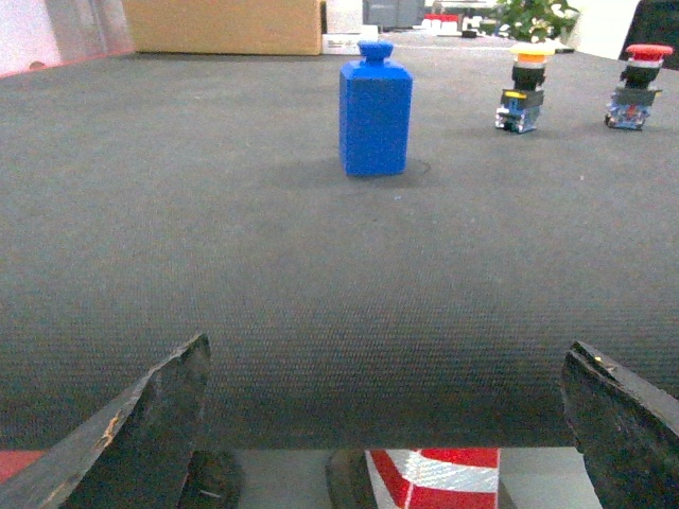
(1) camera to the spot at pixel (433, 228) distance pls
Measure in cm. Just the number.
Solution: 25.2
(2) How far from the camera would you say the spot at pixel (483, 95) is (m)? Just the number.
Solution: 0.606
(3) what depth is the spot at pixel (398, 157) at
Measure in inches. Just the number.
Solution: 12.5
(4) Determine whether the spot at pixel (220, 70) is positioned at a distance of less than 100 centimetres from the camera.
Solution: Yes.
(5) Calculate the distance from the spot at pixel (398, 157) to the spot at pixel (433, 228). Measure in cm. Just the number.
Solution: 8.9
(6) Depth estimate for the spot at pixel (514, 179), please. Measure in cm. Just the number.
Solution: 32.2
